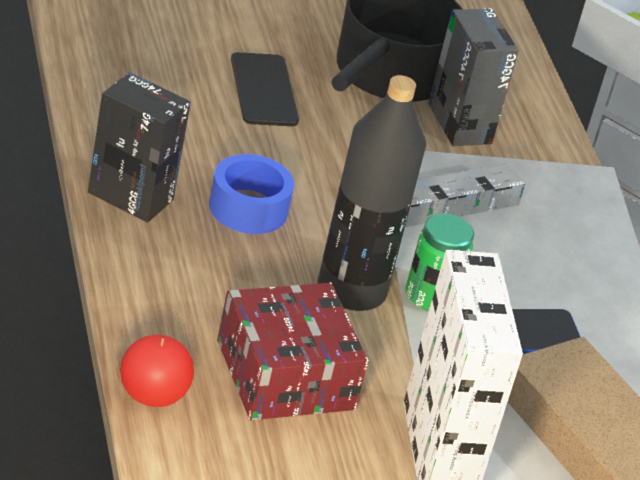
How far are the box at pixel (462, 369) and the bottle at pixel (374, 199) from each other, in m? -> ~0.33 meters.
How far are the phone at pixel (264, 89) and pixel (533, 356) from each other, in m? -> ~0.62 meters.
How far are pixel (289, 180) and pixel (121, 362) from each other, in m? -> ~0.42 meters.
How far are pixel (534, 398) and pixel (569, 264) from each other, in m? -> ~0.32 meters.
